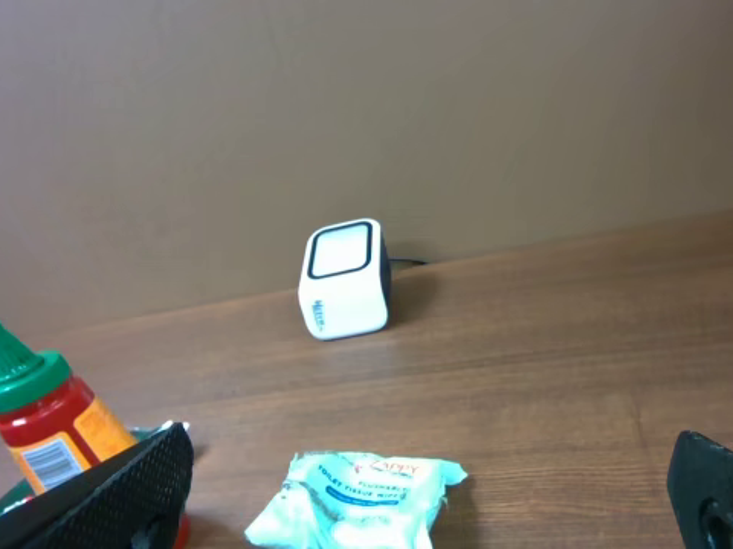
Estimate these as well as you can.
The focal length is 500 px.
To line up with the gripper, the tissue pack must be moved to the right in this image.
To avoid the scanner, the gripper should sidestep right.
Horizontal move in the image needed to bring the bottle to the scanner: right.
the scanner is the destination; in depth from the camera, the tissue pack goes farther
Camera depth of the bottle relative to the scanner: closer.
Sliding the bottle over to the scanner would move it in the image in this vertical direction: up.
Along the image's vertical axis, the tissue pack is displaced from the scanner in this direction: down.
